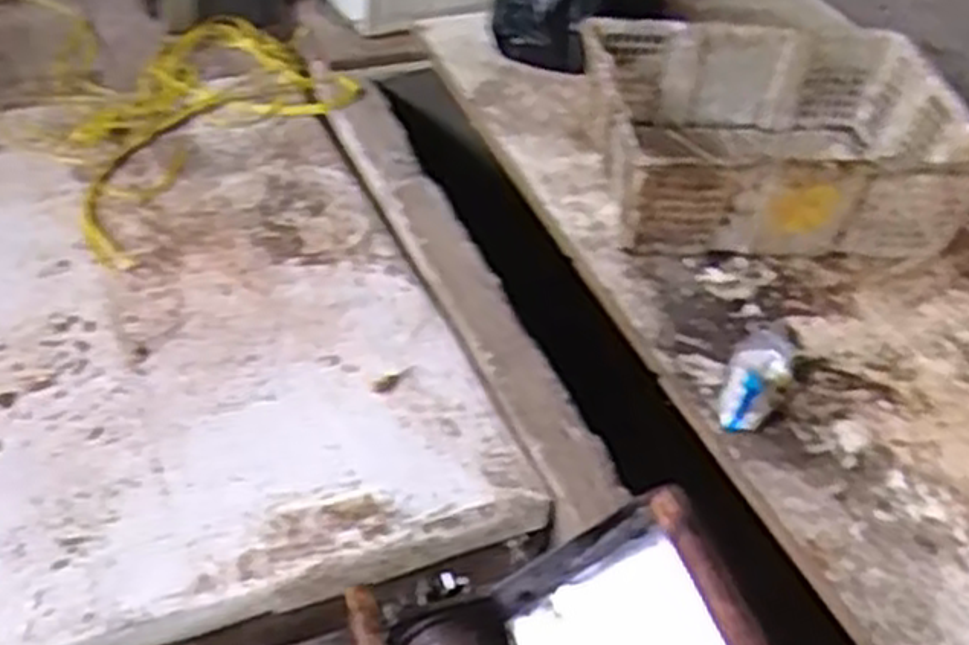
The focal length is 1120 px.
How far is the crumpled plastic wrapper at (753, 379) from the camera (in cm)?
121.0
